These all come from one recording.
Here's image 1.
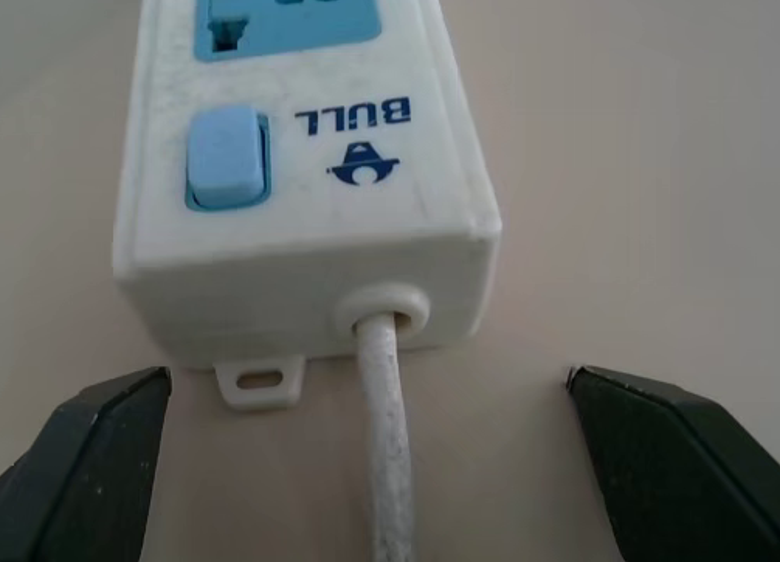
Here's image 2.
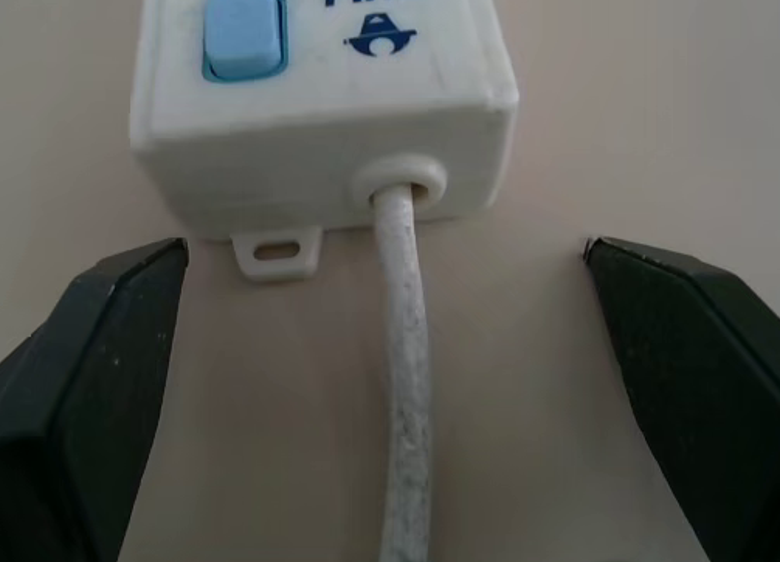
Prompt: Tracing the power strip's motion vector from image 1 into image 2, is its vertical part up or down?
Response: up

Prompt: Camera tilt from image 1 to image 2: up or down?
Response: down

